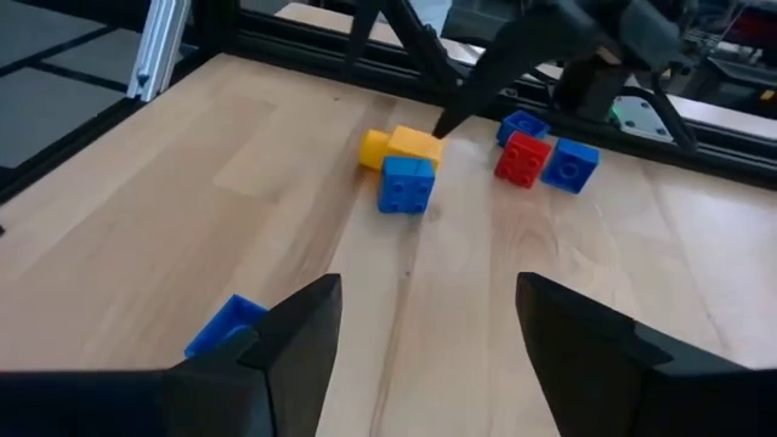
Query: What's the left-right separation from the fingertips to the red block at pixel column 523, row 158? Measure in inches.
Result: Close to 3.5 in right.
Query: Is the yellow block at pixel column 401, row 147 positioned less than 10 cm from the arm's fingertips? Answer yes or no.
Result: no
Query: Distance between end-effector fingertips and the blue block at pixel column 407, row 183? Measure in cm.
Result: About 14.3 cm from the blue block at pixel column 407, row 183.
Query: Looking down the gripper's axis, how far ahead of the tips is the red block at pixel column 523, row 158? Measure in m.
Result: 0.197 m along the approach axis.
